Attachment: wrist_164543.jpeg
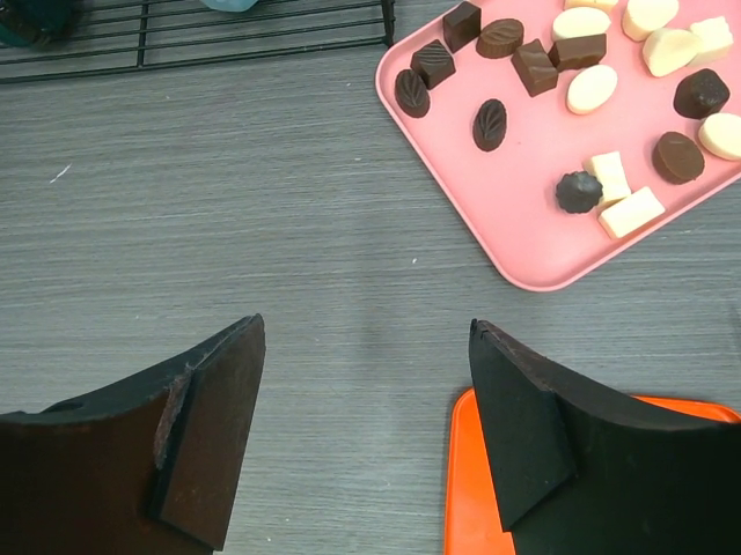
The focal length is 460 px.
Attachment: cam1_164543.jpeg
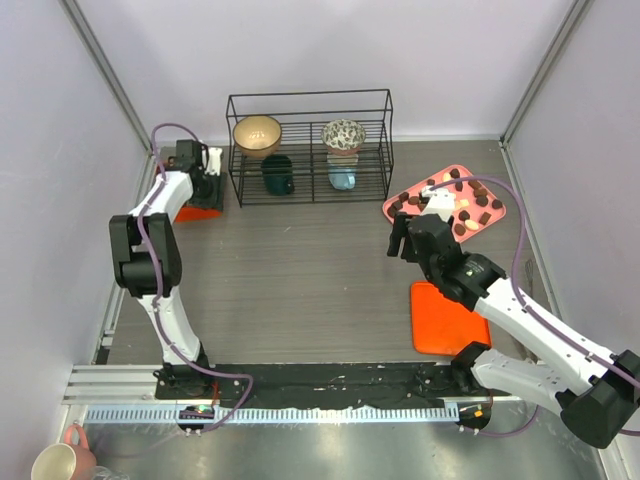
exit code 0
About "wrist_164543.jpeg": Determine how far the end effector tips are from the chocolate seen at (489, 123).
0.233 m
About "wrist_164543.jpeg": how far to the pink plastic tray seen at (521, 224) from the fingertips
0.213 m
